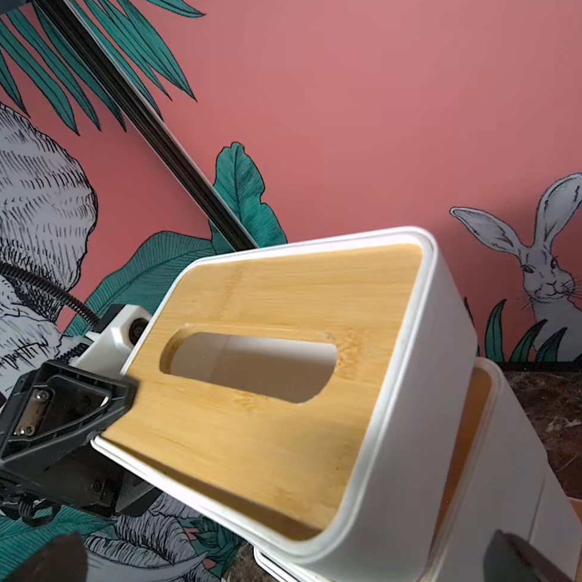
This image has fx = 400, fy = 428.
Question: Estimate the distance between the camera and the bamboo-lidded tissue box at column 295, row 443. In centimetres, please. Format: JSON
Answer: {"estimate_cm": 14.5}

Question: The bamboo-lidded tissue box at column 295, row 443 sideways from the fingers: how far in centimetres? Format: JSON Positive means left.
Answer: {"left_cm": -0.5}

